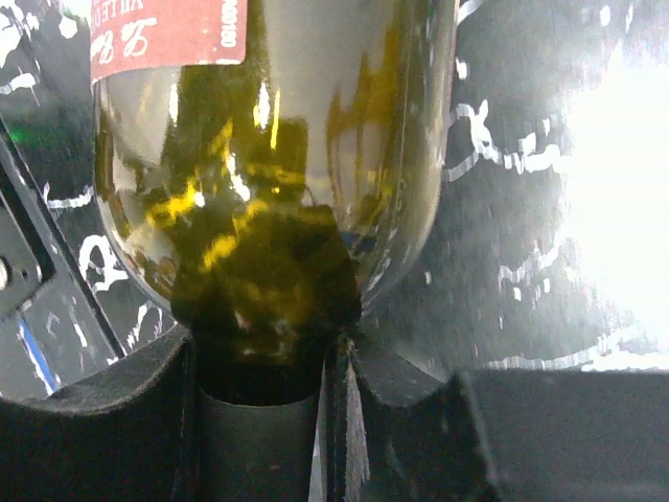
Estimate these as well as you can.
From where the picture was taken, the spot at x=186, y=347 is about 3.8 inches away.
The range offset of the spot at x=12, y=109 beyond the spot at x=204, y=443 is 5.2 inches.
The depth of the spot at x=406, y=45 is 3.3 inches.
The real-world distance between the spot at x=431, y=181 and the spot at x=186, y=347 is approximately 2.5 inches.
